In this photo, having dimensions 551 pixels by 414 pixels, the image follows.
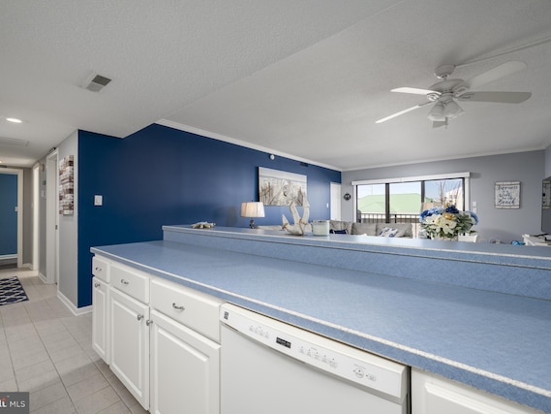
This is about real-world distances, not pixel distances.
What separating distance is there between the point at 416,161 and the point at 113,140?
6235mm

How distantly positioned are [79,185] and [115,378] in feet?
6.76

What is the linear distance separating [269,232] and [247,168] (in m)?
3.02

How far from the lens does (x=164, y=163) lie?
3.59 meters

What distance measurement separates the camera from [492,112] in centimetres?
327

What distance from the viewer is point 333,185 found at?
24.6 feet

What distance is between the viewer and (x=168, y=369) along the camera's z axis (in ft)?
4.00

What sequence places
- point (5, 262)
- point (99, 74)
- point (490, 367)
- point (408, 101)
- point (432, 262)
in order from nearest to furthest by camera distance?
point (490, 367), point (432, 262), point (99, 74), point (408, 101), point (5, 262)

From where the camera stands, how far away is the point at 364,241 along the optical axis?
4.39ft

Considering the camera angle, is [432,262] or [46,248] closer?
[432,262]

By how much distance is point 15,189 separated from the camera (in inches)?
245

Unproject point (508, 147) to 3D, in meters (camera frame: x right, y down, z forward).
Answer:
(4.42, -1.12, 5.08)

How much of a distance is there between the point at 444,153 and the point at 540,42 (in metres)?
4.51

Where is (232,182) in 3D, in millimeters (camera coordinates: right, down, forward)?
(-737, -416, 4557)

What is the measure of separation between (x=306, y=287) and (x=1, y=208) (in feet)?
26.8

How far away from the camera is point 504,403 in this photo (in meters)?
0.49

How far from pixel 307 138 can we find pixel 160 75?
2.92 m

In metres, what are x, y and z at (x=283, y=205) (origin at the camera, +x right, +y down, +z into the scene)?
(0.16, -0.04, 5.61)

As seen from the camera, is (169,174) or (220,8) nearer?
(220,8)

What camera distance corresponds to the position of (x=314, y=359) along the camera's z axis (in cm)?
70

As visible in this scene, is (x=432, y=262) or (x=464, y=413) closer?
(x=464, y=413)

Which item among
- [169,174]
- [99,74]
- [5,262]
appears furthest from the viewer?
[5,262]

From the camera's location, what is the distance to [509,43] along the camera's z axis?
188 cm
